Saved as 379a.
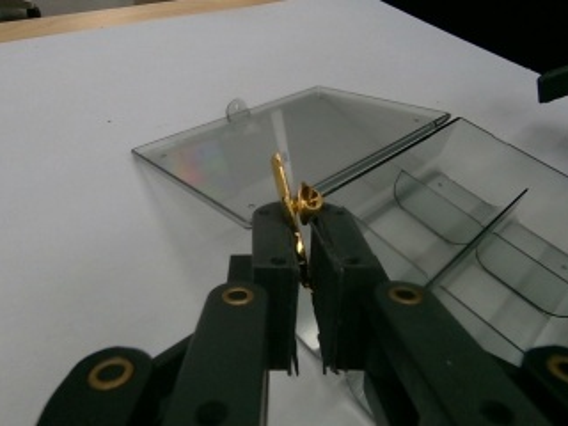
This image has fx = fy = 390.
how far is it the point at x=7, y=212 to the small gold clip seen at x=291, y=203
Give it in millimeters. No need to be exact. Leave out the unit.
178
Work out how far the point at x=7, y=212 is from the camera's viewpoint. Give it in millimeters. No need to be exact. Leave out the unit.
201
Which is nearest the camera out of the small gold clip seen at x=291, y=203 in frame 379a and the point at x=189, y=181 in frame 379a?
small gold clip seen at x=291, y=203 in frame 379a
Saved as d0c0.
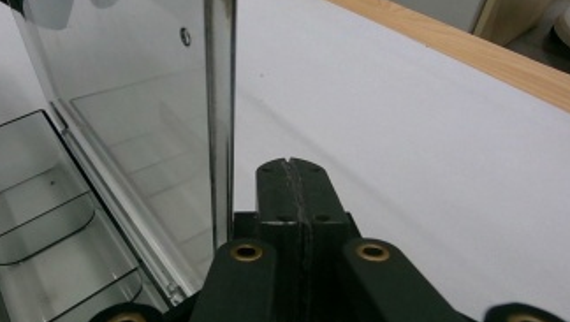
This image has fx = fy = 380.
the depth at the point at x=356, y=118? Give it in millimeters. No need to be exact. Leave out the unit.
291
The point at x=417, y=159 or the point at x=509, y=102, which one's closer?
point at x=417, y=159
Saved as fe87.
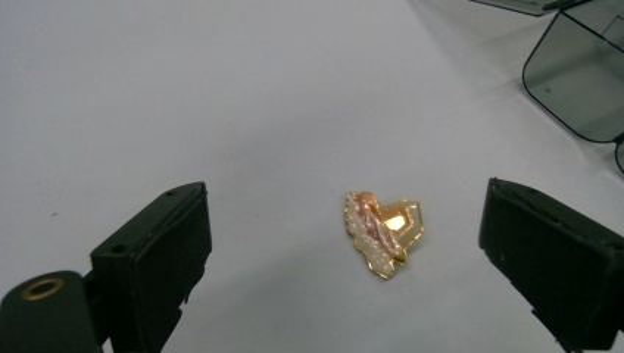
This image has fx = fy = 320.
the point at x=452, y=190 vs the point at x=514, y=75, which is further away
point at x=514, y=75
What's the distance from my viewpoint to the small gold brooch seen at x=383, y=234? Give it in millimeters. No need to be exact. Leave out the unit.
137
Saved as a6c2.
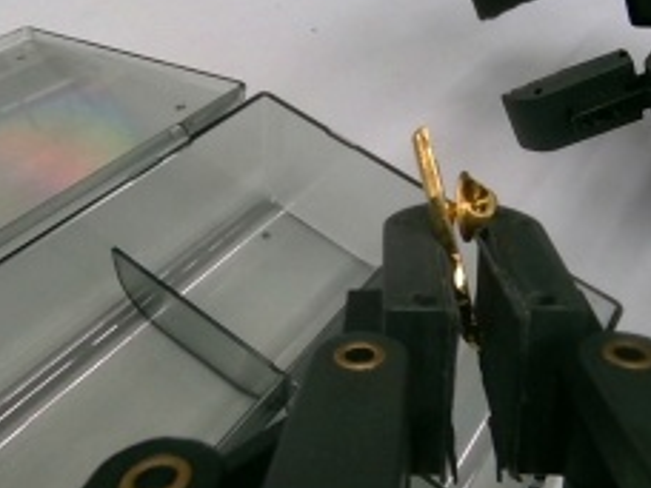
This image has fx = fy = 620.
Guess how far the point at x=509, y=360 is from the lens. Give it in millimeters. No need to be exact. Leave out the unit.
81
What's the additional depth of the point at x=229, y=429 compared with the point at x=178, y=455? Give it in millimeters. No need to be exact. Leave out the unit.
104
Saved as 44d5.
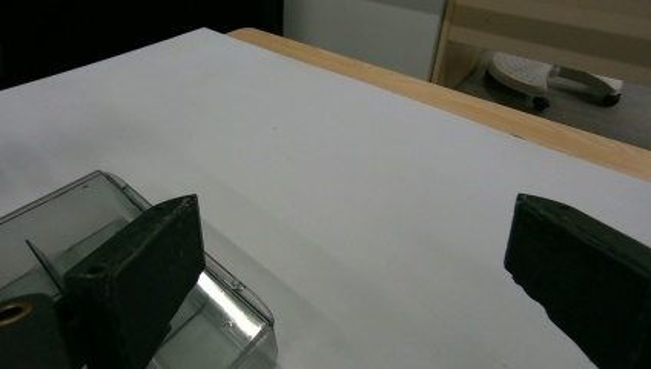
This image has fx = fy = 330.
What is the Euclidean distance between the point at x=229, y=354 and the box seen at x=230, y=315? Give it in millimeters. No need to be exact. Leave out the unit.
23
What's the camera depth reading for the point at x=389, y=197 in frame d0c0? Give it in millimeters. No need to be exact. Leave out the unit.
240
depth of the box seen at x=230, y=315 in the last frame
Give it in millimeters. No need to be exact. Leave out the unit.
207
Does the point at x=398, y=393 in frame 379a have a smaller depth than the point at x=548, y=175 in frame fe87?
yes
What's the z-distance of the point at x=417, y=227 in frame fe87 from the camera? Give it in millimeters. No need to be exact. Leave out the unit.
138
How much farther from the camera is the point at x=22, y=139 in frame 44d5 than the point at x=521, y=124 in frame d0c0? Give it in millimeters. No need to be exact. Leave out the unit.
63
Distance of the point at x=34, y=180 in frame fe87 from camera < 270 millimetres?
yes
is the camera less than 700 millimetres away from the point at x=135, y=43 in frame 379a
yes
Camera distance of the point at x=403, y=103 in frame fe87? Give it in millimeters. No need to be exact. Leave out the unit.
182
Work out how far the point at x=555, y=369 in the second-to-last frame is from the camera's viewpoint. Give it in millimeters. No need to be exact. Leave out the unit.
76
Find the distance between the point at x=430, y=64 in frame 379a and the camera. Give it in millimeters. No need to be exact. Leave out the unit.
436
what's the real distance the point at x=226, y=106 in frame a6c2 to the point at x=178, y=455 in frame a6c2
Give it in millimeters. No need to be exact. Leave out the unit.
136
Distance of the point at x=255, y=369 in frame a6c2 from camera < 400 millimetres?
yes
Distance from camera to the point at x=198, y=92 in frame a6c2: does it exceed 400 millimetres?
no
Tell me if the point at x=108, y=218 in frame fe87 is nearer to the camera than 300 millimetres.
yes
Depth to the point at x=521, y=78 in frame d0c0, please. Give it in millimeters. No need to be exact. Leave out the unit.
373
